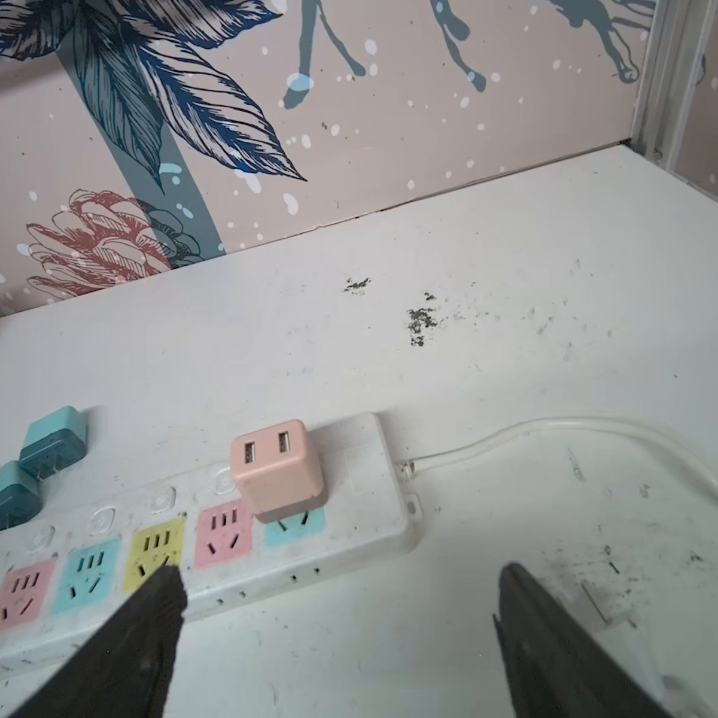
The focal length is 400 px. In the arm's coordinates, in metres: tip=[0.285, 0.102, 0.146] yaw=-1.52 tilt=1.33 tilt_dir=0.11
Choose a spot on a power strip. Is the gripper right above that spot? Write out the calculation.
Power strip: at (24, 592)
Where the gripper would land: (418, 707)
Offset right in the picture ~ -0.217 m
Offset up in the picture ~ 0.057 m
Picture right, in the arm's axes = (cos(yaw), sin(yaw)) = (cos(-1.52), sin(-1.52)) = (0.051, -0.999)
Picture up, in the arm's axes = (-sin(yaw), cos(yaw)) = (0.999, 0.051)
Move = offset right * picture right + offset up * picture up = -0.217 * (0.051, -0.999) + 0.057 * (0.999, 0.051) = (0.046, 0.220) m
Target = tip + move = (0.285, 0.102) + (0.046, 0.220) = (0.331, 0.322) m
Length of the move = sqrt(0.046**2 + 0.220**2) = 0.225 m
Lined up (within 0.02 m)? 0.225 >= 0.02, so no
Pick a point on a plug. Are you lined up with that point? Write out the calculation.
Plug: at (276, 469)
Where the gripper would land: (418, 707)
Offset right in the picture ~ -0.046 m
Offset up in the picture ~ 0.075 m
Picture right, in the arm's axes = (cos(yaw), sin(yaw)) = (cos(-1.52), sin(-1.52)) = (0.051, -0.999)
Picture up, in the arm's axes = (-sin(yaw), cos(yaw)) = (0.999, 0.051)
Move = offset right * picture right + offset up * picture up = -0.046 * (0.051, -0.999) + 0.075 * (0.999, 0.051) = (0.073, 0.050) m
Target = tip + move = (0.285, 0.102) + (0.073, 0.050) = (0.358, 0.152) m
Length of the move = sqrt(0.073**2 + 0.050**2) = 0.088 m
Lined up (within 0.02 m)? 0.088 >= 0.02, so no
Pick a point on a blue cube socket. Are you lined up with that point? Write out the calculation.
Blue cube socket: at (56, 435)
Where the gripper would land: (418, 707)
Offset right in the picture ~ -0.264 m
Offset up in the picture ~ 0.174 m
Picture right, in the arm's axes = (cos(yaw), sin(yaw)) = (cos(-1.52), sin(-1.52)) = (0.051, -0.999)
Picture up, in the arm's axes = (-sin(yaw), cos(yaw)) = (0.999, 0.051)
Move = offset right * picture right + offset up * picture up = -0.264 * (0.051, -0.999) + 0.174 * (0.999, 0.051) = (0.160, 0.273) m
Target = tip + move = (0.285, 0.102) + (0.160, 0.273) = (0.445, 0.375) m
Length of the move = sqrt(0.160**2 + 0.273**2) = 0.316 m
Lined up (within 0.02 m)? 0.316 >= 0.02, so no
